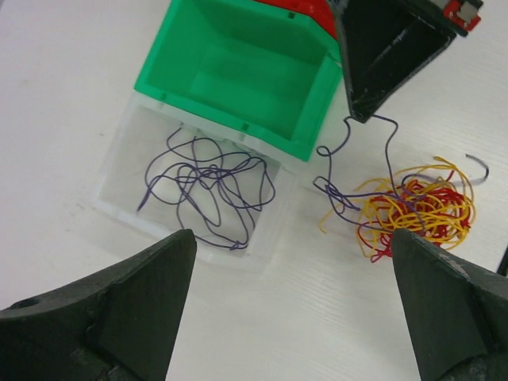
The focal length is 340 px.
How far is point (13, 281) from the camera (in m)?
0.427
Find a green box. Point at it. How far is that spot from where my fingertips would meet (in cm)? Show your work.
Where the fingertips would meet: pixel (292, 234), depth ≈ 14.9 cm
Green box: pixel (240, 65), depth ≈ 40.0 cm
Forward = object depth − fingertip depth = 40.0 − 14.9 = 25.1 cm
Right of the fingertips ≈ -6.3 cm
Down from the fingertips ≈ -16.6 cm
Total distance = √(forward² + right² + down²) = √(25.1² + (-6.3)² + (-16.6)²) = 30.7 cm
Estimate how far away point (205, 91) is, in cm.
40.4
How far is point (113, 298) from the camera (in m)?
0.082
